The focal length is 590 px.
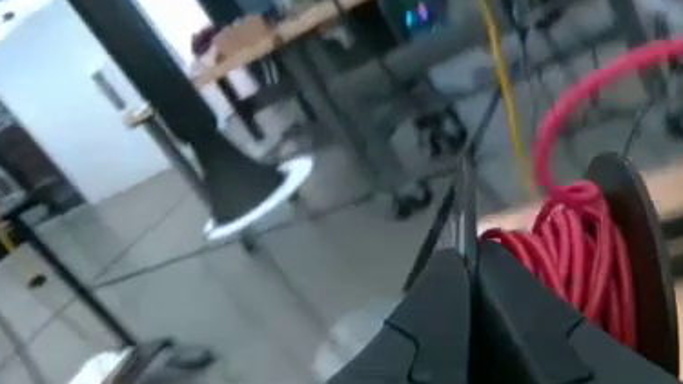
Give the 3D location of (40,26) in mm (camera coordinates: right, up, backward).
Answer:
(-2171, 1215, -4548)

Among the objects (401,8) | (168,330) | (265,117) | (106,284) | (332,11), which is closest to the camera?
(332,11)

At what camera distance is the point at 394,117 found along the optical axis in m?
2.637

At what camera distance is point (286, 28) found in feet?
7.836

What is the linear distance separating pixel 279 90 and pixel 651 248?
3.560 metres

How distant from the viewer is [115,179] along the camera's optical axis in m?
4.789

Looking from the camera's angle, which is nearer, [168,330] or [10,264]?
[10,264]

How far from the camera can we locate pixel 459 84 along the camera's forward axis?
257.2 centimetres

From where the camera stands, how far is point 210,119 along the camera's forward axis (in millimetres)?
1763

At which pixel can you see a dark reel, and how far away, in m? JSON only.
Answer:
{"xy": [642, 264], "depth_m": 0.107}

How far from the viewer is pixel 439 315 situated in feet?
0.245

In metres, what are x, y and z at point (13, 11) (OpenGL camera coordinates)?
(-2.331, 1.300, -4.490)

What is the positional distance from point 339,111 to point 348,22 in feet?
1.263

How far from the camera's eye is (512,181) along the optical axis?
239.1 centimetres

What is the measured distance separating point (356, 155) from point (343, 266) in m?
0.498

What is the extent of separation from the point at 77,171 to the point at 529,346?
199.59 inches

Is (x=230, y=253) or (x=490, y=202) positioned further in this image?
(x=230, y=253)

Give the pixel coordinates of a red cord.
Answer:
(581,246)

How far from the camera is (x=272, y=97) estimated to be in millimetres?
3605
